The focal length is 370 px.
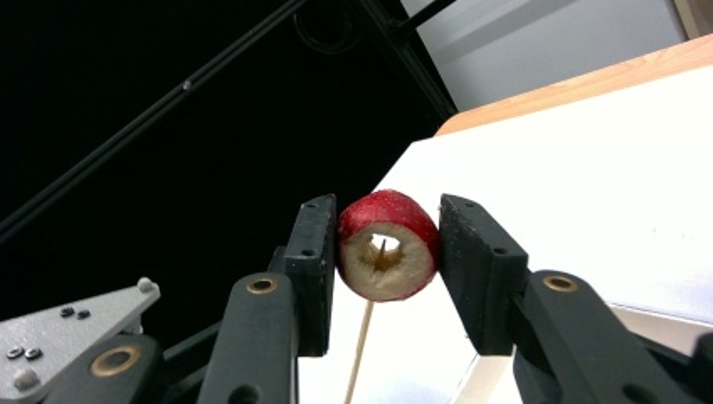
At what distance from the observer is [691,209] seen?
0.695 ft

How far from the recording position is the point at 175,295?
3.694ft

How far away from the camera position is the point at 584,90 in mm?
410

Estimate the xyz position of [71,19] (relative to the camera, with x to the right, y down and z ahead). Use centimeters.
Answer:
(-75.9, -48.6, 96.9)

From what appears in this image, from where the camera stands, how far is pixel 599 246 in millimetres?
234

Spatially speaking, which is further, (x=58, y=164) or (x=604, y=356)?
(x=58, y=164)

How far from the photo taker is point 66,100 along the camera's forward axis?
968 millimetres

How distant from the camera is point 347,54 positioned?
1403mm

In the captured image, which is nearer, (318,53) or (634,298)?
(634,298)

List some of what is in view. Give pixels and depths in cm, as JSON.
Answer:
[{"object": "skewer", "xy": [360, 354], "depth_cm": 30.6}]

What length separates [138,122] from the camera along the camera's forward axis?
104.2 centimetres

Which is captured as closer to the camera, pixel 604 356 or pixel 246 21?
pixel 604 356

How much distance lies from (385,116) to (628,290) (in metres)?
1.348

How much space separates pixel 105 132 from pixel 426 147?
929 millimetres

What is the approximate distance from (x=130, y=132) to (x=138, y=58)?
0.219 m

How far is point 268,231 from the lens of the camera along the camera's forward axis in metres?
1.264

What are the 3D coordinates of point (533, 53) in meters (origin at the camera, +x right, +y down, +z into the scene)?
(0.710, -0.592, 1.449)

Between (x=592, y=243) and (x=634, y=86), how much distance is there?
191 millimetres
